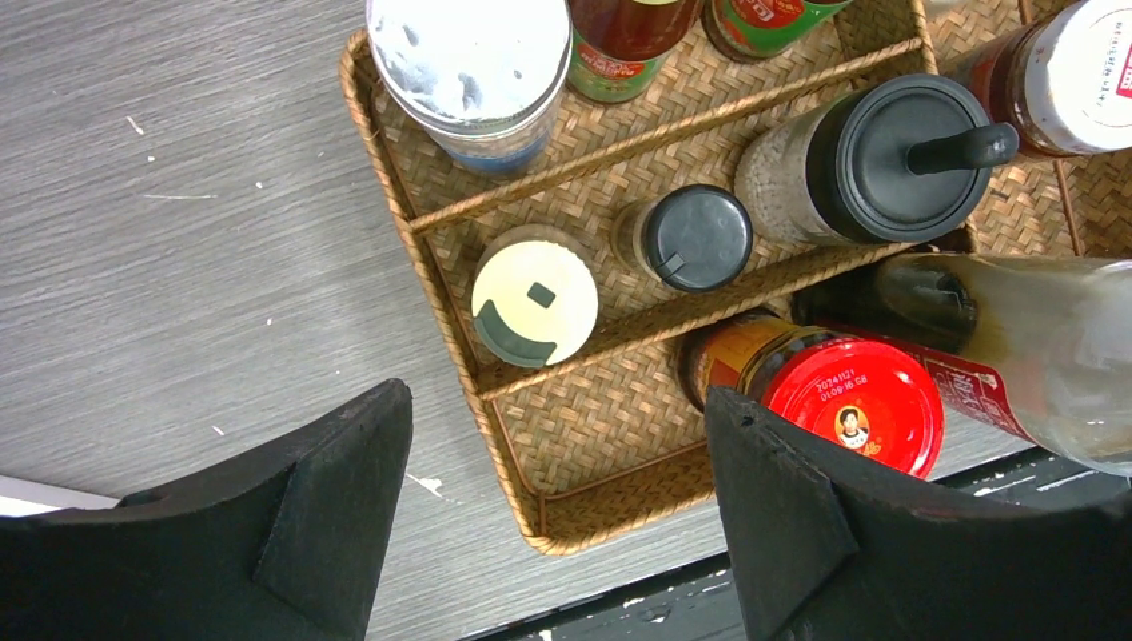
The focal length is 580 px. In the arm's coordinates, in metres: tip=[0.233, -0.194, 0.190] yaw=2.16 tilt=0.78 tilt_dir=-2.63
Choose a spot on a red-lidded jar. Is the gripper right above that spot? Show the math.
Red-lidded jar: pixel (830, 379)
Spot straight below the gripper: (544, 354)
Error right in the picture ≈ 0.095 m
Error up in the picture ≈ -0.005 m
Picture right, in the arm's axes = (cos(yaw), sin(yaw)) = (cos(2.16), sin(2.16)) = (-0.556, 0.831)
Picture up, in the arm's axes = (-sin(yaw), cos(yaw)) = (-0.831, -0.556)
Move = error right · picture right + error up · picture up = 0.095 · (-0.556, 0.831) + (-0.005) · (-0.831, -0.556) = (-0.049, 0.082) m
New position = tip + move = (0.233, -0.194) + (-0.049, 0.082) = (0.184, -0.112) m
Length of the move = √((-0.049)² + 0.082²) = 0.096 m
Lined up (within 0.02 m)? 0.096 ≥ 0.02, so no
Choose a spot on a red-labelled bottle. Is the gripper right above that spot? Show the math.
Red-labelled bottle: pixel (626, 30)
Spot straight below the gripper: (544, 354)
Error right in the picture ≈ 0.029 m
Error up in the picture ≈ 0.117 m
Picture right, in the arm's axes = (cos(yaw), sin(yaw)) = (cos(2.16), sin(2.16)) = (-0.556, 0.831)
Picture up, in the arm's axes = (-sin(yaw), cos(yaw)) = (-0.831, -0.556)
Move = error right · picture right + error up · picture up = 0.029 · (-0.556, 0.831) + 0.117 · (-0.831, -0.556) = (-0.113, -0.041) m
New position = tip + move = (0.233, -0.194) + (-0.113, -0.041) = (0.120, -0.235) m
Length of the move = √((-0.113)² + (-0.041)²) = 0.120 m
Lined up (within 0.02 m)? 0.120 ≥ 0.02, so no
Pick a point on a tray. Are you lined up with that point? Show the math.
Tray: pixel (592, 423)
Spot straight below the gripper: (544, 354)
Error right in the picture ≈ 0.032 m
Error up in the picture ≈ -0.058 m
Picture right, in the arm's axes = (cos(yaw), sin(yaw)) = (cos(2.16), sin(2.16)) = (-0.556, 0.831)
Picture up, in the arm's axes = (-sin(yaw), cos(yaw)) = (-0.831, -0.556)
Move = error right · picture right + error up · picture up = 0.032 · (-0.556, 0.831) + (-0.058) · (-0.831, -0.556) = (0.030, 0.059) m
New position = tip + move = (0.233, -0.194) + (0.030, 0.059) = (0.263, -0.135) m
Length of the move = √(0.030² + 0.059²) = 0.066 m
Lined up (within 0.02 m)? 0.066 ≥ 0.02, so no
